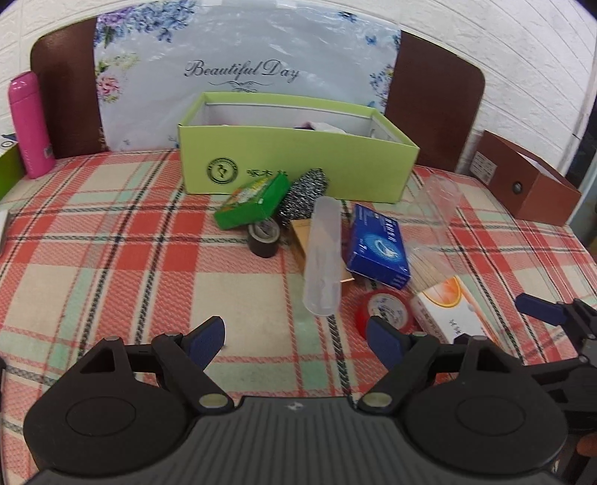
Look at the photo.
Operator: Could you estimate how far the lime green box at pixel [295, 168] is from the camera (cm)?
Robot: 29.9
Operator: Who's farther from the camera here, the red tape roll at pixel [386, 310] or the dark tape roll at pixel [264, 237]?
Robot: dark tape roll
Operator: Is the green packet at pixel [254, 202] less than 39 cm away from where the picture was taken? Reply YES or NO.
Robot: YES.
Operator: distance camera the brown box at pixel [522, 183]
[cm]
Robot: 37.3
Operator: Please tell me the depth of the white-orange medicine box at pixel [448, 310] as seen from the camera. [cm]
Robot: 21.1
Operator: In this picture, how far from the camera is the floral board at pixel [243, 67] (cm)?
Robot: 33.7
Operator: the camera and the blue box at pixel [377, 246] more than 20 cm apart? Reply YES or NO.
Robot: YES.
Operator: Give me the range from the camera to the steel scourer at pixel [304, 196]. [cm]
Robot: 27.7
